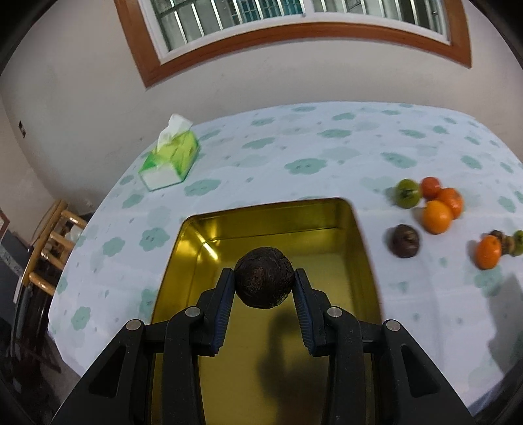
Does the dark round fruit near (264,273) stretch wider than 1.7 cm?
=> Yep
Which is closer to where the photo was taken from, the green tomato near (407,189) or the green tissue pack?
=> The green tomato is closest.
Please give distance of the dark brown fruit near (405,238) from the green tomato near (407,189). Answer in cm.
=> They're about 6.8 cm apart.
